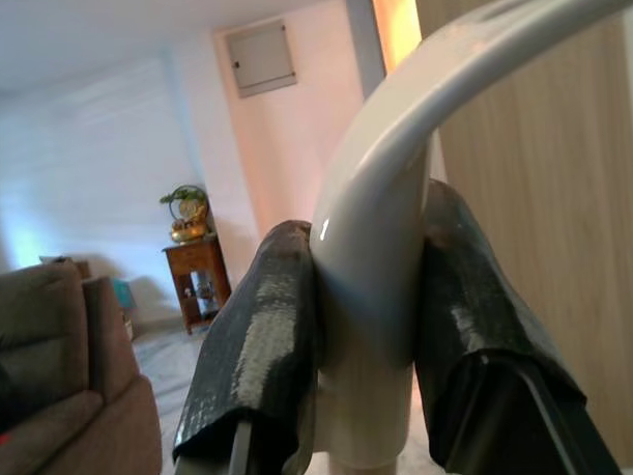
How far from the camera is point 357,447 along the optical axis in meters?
0.10

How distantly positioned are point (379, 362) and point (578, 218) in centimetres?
111.0

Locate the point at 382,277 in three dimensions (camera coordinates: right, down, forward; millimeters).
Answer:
(11, 7, 69)

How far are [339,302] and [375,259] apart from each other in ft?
0.04

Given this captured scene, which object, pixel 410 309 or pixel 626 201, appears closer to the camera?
pixel 410 309

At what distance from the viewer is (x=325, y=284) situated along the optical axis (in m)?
0.07

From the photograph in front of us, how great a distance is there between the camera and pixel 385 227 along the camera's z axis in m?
0.07

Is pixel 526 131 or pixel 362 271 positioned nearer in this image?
pixel 362 271

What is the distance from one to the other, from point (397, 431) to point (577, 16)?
9.2 centimetres

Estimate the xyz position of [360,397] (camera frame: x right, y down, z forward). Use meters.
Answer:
(0.009, 0.033, 0.088)

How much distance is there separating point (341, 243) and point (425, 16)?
45.10 inches

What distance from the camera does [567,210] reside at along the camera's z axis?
1.00 meters

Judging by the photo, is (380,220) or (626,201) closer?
(380,220)

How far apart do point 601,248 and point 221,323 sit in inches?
46.27

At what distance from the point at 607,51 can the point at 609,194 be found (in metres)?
0.32

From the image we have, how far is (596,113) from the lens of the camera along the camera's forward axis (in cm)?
95.7

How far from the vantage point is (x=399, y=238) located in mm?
66

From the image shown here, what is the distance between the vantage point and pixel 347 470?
0.336 ft

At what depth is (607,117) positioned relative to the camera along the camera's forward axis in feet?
3.13

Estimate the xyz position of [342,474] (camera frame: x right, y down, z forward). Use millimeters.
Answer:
(6, 59, 104)

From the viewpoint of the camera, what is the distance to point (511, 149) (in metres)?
0.99
